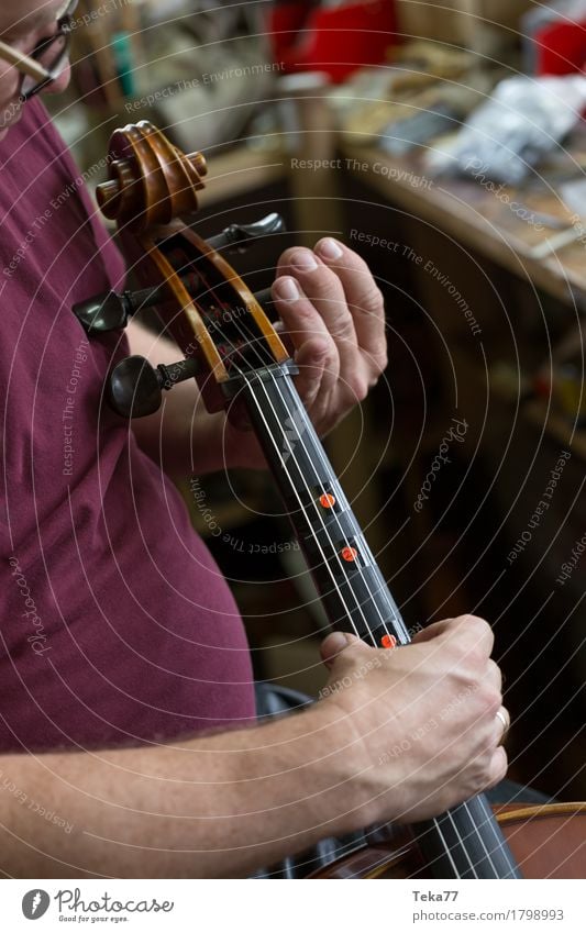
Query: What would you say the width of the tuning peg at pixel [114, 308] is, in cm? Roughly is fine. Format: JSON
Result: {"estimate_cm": 3}
